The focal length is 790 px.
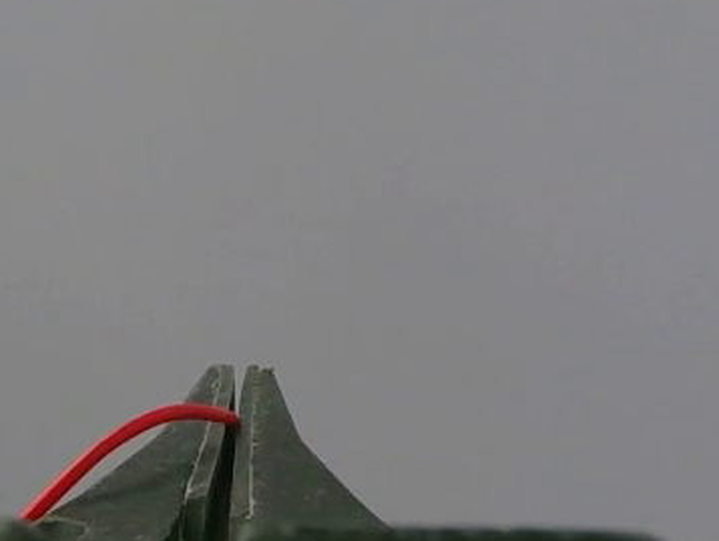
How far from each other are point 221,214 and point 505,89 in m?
0.23

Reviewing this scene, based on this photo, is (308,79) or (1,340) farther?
(1,340)

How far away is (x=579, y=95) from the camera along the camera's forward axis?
1.920ft

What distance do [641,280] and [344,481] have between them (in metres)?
0.28

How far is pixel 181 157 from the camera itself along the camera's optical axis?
593 millimetres

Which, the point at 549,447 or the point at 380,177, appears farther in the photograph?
the point at 549,447

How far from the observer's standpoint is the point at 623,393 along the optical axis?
2.124ft

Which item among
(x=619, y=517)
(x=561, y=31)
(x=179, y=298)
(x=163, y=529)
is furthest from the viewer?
(x=619, y=517)

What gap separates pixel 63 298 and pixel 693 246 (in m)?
0.49

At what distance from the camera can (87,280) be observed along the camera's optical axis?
0.62 m

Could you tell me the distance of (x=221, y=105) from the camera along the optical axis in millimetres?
583

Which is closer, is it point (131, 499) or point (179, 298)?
point (131, 499)

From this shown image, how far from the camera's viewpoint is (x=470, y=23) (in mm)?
569

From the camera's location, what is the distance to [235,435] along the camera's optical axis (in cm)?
10.7

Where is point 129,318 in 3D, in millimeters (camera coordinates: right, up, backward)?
(-187, -39, -625)

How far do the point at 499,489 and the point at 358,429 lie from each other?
127 mm

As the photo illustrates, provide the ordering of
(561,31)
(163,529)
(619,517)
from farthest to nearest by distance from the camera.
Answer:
1. (619,517)
2. (561,31)
3. (163,529)

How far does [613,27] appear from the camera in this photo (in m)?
0.57

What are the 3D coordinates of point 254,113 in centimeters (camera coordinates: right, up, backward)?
(-7.9, 11.6, -58.5)

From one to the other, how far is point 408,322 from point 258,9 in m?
0.26

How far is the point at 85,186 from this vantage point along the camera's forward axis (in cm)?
59.7

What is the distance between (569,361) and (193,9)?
1.283 feet

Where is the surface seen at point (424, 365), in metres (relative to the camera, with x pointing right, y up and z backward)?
(0.051, -0.075, -0.638)
